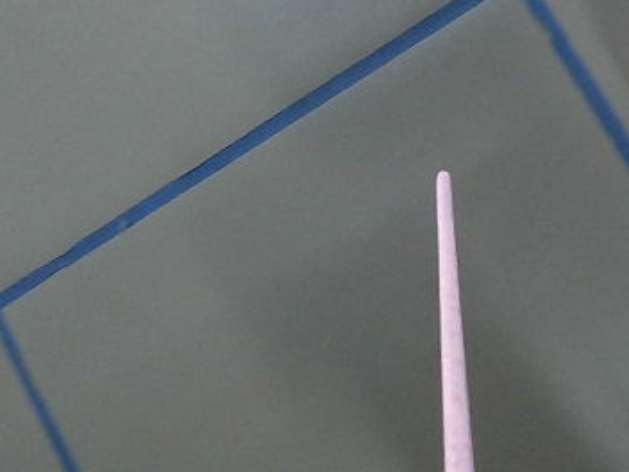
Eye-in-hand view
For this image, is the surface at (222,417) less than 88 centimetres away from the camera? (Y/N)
Y.

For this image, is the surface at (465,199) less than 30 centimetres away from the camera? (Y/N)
N.

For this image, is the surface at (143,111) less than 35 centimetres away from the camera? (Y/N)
N.

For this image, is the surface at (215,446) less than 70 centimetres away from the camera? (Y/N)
Y.

